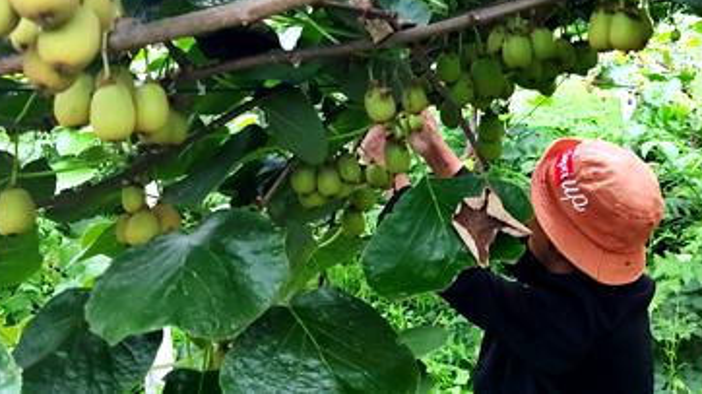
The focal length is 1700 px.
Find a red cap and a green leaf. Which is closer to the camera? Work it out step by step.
Red cap: pixel (598, 206), depth ≈ 205.4 cm
Green leaf: pixel (192, 280), depth ≈ 143.0 cm
Depths: 143.0 < 205.4
Answer: green leaf
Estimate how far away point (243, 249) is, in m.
1.474
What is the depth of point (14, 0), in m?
1.129
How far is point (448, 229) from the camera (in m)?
1.641
